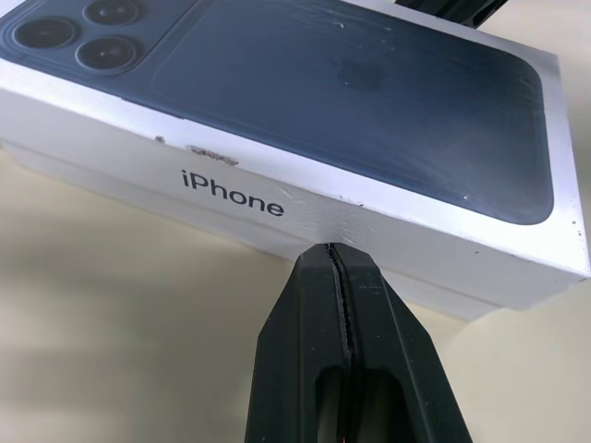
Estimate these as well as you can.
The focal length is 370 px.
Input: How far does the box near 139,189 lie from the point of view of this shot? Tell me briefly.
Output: From the lens, the box near 139,189 is about 11.1 cm away.
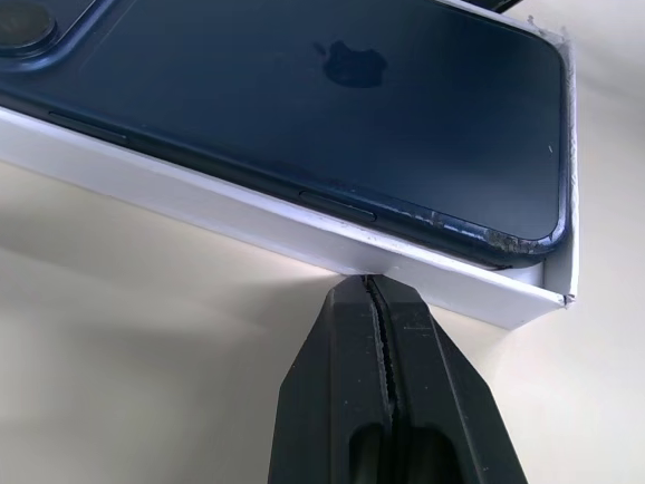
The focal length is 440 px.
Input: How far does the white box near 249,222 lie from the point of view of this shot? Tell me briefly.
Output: From the lens, the white box near 249,222 is about 9.6 cm away.
